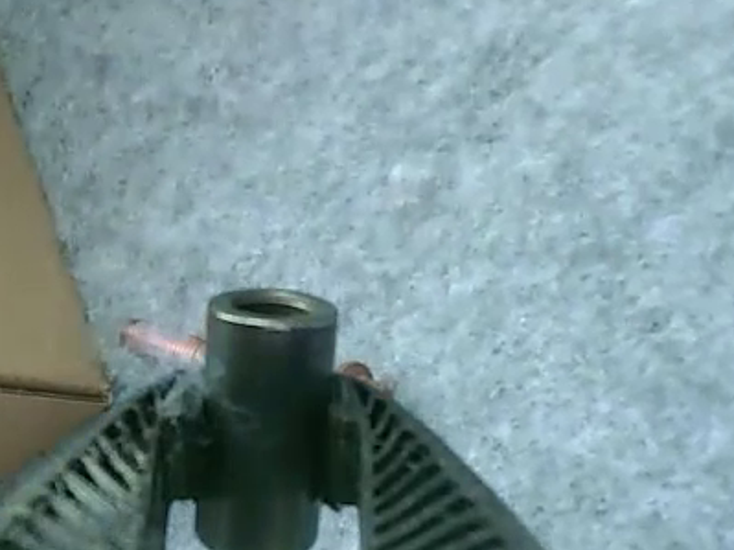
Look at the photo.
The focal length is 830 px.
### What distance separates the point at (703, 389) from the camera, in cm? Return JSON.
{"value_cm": 15.4}

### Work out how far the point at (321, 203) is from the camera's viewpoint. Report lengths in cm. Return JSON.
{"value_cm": 19.5}

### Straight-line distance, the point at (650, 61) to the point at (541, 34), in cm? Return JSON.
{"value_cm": 2.4}

